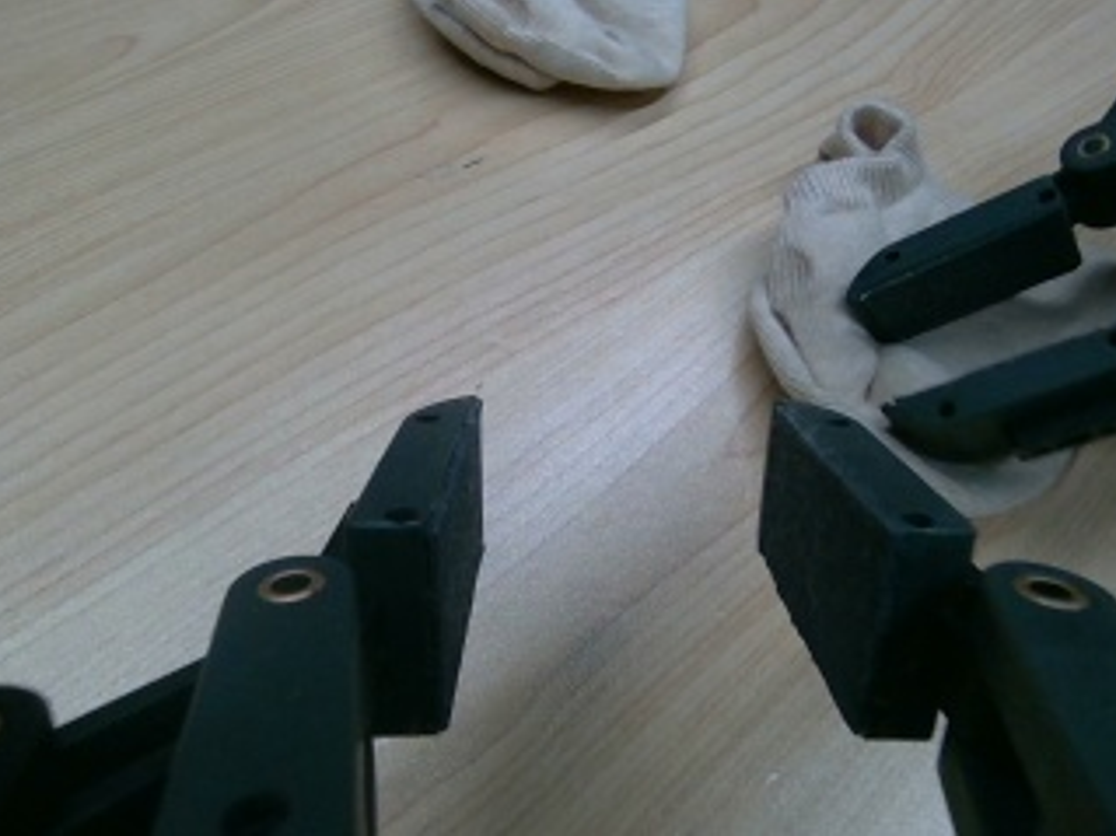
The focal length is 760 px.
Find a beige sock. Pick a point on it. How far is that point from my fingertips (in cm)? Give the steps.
Where the fingertips would meet: at (617, 467), depth ≈ 11.4 cm
Beige sock: at (596, 40), depth ≈ 21.5 cm
Forward = object depth − fingertip depth = 21.5 − 11.4 = 10.1 cm
Right of the fingertips ≈ 0.3 cm
Down from the fingertips ≈ -11.5 cm
Distance = √(forward² + right² + down²) = √(10.1² + 0.3² + (-11.5)²) = 15.3 cm
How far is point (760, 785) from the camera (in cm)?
12.2
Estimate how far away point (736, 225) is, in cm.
19.7
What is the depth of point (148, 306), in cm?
17.4
